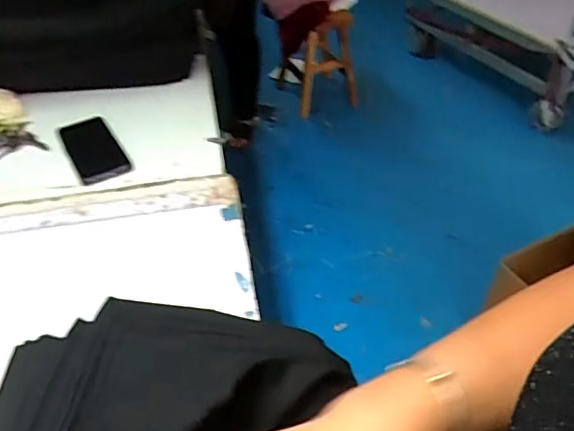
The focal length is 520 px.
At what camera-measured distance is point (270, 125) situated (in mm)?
2710

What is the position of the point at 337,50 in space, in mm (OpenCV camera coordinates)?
(273, -887, 2820)

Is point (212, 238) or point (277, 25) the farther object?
point (277, 25)

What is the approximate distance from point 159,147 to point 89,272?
242 mm

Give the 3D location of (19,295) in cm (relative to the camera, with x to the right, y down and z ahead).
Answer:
(-31.8, 9.5, 62.2)

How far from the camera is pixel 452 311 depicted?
82.41 inches

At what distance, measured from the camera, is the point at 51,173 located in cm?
77.3

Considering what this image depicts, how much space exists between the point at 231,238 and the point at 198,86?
429 millimetres

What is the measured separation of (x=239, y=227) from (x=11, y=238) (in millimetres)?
296

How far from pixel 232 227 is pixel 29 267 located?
0.25 meters

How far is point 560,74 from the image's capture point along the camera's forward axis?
2.28 metres

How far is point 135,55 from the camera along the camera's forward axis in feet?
3.09

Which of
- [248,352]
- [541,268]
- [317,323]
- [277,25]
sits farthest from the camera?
[277,25]

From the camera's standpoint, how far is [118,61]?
3.131 ft

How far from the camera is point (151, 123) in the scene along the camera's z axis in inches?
33.52

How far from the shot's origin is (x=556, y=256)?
4.503 ft

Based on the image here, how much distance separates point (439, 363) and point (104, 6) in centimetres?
79.9

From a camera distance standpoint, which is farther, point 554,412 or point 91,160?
point 91,160

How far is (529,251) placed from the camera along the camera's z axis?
4.481ft

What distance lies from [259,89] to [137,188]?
2.14m

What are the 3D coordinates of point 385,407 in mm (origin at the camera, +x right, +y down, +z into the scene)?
(56, 109, 297)

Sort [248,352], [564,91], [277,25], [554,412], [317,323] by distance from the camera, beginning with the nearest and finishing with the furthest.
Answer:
[554,412] < [248,352] < [317,323] < [564,91] < [277,25]

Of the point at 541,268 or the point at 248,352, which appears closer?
the point at 248,352
